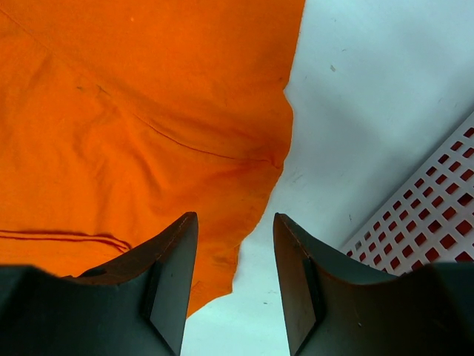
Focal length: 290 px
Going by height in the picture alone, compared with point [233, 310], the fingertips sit higher.
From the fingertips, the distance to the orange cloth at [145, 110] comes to 8 centimetres.
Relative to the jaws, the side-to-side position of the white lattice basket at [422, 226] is 11 centimetres to the right.
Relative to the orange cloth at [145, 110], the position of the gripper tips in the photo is lower.
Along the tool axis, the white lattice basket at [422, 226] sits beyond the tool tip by 1 centimetre.
